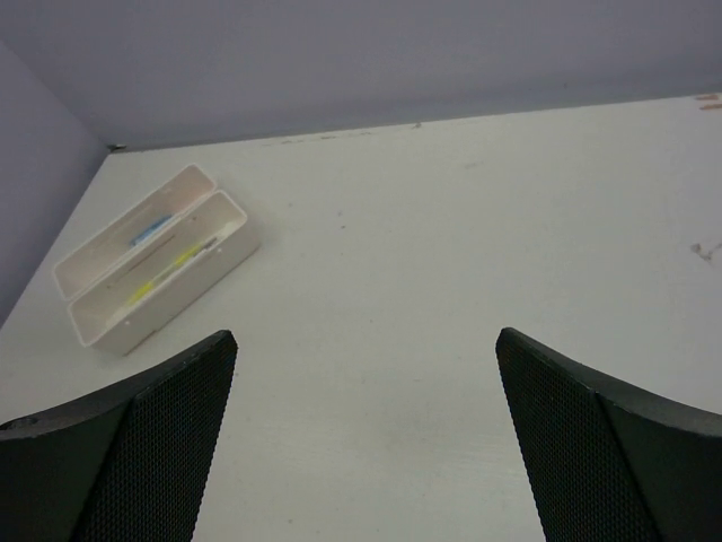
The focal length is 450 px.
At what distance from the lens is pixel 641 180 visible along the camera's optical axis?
1.803ft

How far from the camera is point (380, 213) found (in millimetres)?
632

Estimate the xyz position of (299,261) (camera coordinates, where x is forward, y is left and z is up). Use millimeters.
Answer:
(626, 99, 23)

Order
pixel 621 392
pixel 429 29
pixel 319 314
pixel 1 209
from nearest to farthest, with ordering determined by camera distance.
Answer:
1. pixel 621 392
2. pixel 319 314
3. pixel 429 29
4. pixel 1 209

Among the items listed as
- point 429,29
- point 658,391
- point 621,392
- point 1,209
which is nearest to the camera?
point 621,392

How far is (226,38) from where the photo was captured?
676 mm

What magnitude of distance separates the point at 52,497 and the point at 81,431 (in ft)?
0.035

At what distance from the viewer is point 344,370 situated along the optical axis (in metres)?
0.520

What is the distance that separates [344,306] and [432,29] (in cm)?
40.4

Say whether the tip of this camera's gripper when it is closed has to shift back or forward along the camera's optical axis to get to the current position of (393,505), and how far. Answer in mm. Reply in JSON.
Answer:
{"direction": "forward", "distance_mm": 283}

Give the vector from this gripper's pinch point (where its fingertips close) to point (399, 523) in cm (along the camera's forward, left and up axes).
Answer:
(27.3, -3.0, -21.7)

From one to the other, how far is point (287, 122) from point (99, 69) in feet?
1.100

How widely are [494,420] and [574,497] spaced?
377mm

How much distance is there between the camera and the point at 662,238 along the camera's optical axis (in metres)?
0.502

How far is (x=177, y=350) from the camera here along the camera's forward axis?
60.0cm

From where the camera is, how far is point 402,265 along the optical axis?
576mm

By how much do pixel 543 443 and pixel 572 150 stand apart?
58.5 cm

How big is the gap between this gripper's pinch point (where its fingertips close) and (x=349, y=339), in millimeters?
396

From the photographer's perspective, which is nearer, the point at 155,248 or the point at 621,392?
the point at 621,392

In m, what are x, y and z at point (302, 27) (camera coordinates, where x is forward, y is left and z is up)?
(0.641, 0.098, 0.364)

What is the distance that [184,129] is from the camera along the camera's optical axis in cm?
85.9

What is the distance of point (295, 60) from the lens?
690 mm

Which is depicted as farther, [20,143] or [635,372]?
[20,143]

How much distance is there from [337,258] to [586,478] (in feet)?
1.749

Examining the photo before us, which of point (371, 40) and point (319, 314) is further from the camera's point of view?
point (371, 40)

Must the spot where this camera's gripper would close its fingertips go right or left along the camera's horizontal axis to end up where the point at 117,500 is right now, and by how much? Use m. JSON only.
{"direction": "left", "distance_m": 0.045}

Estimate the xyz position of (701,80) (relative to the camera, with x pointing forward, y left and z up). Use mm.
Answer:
(615, -464, 276)
